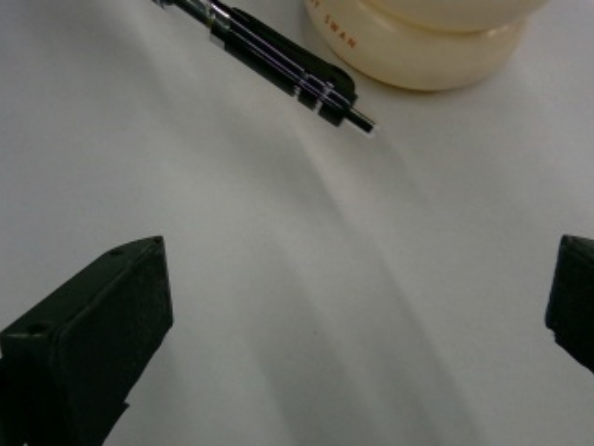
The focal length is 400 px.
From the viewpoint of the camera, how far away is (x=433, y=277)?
14.5cm

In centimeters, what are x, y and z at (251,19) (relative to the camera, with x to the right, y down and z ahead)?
(-1.4, -6.2, 12.3)

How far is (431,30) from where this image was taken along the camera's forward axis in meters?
0.146

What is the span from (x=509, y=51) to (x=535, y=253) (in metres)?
0.086

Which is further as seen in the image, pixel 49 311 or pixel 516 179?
pixel 516 179

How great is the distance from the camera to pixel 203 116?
163 mm

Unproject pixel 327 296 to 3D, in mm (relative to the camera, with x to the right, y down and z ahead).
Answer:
(11, 25, 139)

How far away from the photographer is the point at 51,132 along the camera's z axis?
15.3 cm

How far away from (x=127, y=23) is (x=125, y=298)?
149 mm

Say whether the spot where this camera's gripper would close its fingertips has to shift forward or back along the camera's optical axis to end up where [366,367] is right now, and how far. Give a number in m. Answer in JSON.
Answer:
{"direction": "forward", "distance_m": 0.020}

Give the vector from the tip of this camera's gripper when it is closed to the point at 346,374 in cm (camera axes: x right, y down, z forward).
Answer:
(0.1, 4.3, 1.8)

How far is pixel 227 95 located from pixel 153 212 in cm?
5.8

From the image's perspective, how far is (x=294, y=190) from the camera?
0.504ft

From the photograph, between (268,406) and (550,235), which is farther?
(550,235)

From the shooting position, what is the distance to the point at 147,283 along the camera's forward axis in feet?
0.270

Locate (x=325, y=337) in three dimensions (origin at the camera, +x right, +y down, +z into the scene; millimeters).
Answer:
(10, 38, 134)

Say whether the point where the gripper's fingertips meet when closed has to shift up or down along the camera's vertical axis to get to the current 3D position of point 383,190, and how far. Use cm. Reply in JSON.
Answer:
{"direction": "up", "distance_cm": 1.9}

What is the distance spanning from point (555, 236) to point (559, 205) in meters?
0.016

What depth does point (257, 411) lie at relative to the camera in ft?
0.404

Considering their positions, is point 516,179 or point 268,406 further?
point 516,179

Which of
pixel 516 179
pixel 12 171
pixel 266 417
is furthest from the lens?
pixel 516 179

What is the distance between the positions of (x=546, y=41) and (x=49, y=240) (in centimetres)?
24.4

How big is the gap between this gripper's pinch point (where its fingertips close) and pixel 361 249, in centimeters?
3.6

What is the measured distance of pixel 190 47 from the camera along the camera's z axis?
176 millimetres

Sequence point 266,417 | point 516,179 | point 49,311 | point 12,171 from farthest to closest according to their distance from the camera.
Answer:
point 516,179 > point 12,171 > point 266,417 > point 49,311

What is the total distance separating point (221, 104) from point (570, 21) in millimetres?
197

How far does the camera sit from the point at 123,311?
7.3cm
